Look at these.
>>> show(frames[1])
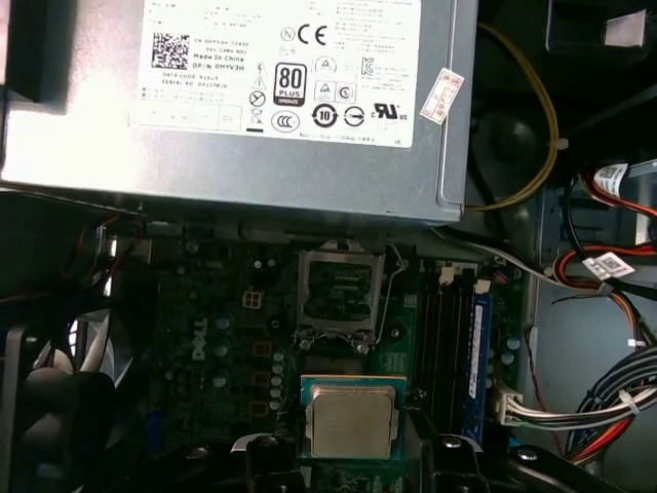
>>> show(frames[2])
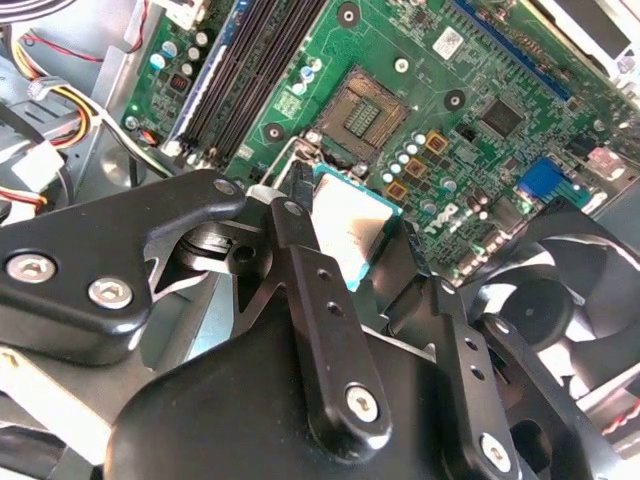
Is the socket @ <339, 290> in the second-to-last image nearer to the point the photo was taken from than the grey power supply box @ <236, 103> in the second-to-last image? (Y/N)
N.

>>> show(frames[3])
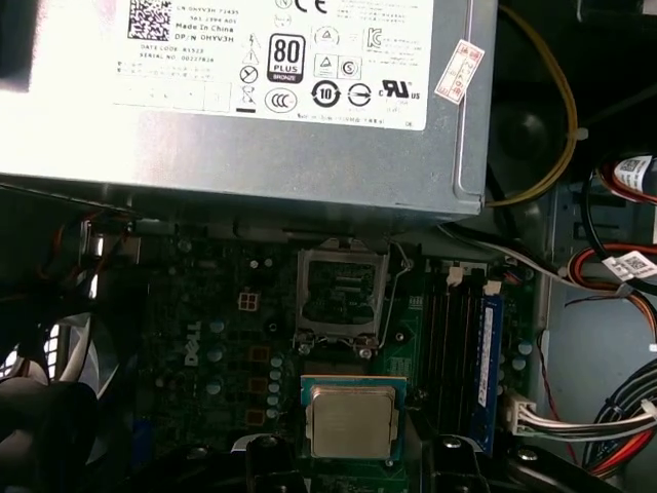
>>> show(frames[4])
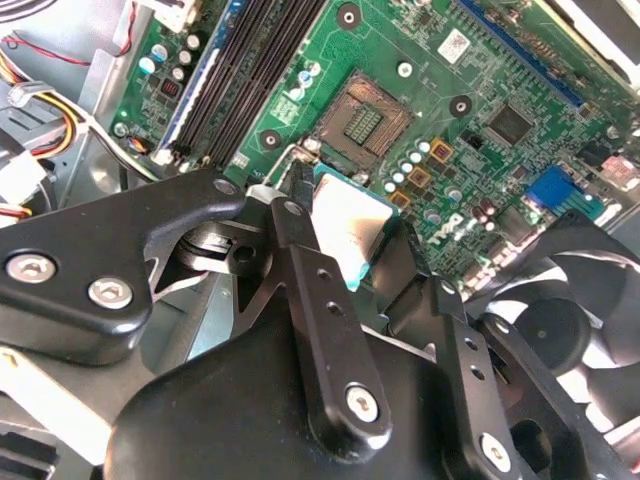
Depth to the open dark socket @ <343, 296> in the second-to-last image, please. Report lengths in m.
0.241

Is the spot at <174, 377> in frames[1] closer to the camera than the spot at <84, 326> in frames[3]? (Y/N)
N.

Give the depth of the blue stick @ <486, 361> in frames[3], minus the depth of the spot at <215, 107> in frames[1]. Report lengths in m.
0.108

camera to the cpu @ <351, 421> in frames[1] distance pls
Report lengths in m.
0.144

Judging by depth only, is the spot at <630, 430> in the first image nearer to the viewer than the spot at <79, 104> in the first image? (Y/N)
N.

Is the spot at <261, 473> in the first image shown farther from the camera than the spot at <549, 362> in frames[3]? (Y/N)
N.

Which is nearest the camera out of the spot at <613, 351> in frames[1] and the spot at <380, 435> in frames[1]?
spot at <380, 435> in frames[1]

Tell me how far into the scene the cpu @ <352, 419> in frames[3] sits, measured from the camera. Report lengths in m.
0.143

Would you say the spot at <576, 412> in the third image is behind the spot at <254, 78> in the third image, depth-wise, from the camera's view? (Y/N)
Y.

